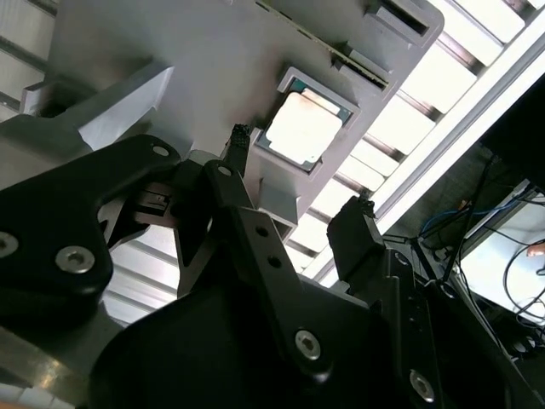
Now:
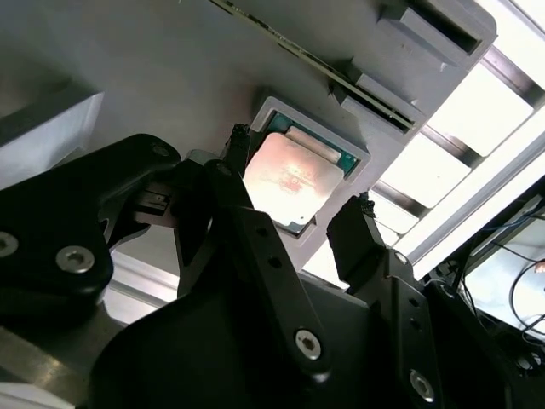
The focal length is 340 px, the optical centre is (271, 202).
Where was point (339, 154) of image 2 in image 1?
[338, 108]
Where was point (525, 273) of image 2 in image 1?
[518, 257]
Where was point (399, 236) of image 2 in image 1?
[385, 178]
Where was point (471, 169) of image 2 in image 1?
[435, 124]
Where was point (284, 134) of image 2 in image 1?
[301, 93]
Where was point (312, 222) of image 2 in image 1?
[320, 161]
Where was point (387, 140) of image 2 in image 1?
[372, 97]
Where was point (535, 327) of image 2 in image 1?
[528, 310]
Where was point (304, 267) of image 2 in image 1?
[312, 204]
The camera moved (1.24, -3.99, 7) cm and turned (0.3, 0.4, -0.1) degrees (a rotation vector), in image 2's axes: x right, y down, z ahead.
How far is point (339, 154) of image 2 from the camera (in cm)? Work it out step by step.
Same point in image 1: (338, 108)
Lens distortion: small
Without the rotation = (338, 108) rotated by (-0.3, -0.4, 0.1) degrees = (336, 110)
Disparity in y = 110 - 154 = -44 px
Pixels from centre = 110 - 202 = -92 px
Depth = (focal length * move down - pixels from centre * move ahead) / disparity = (340 * (-3.99) - (-92) * 7) / (-44) = (-1356.6 - (-644)) / (-44) = -712.6 / (-44) = 16.2 cm
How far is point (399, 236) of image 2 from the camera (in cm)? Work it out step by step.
Same point in image 1: (385, 178)
Lens distortion: small
Without the rotation = (385, 178) rotated by (-0.3, -0.4, 0.1) degrees = (382, 180)
Disparity in y = 180 - 236 = -56 px
Pixels from centre = 180 - 202 = -22 px
Depth = (focal length * move down - pixels from centre * move ahead) / disparity = (340 * (-3.99) - (-22) * 7) / (-56) = (-1356.6 - (-154)) / (-56) = -1202.6 / (-56) = 21.5 cm
